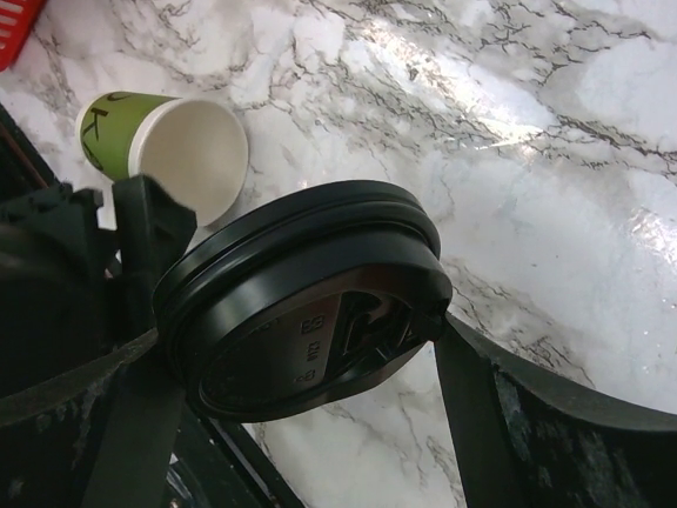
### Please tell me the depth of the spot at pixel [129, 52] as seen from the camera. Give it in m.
0.398

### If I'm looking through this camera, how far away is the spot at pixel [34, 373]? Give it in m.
0.117

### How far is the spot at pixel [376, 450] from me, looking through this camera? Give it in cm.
30.5

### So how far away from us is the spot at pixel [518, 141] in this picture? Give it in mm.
257

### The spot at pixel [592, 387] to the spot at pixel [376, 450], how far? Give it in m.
0.140

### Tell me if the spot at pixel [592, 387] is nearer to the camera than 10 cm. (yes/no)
no

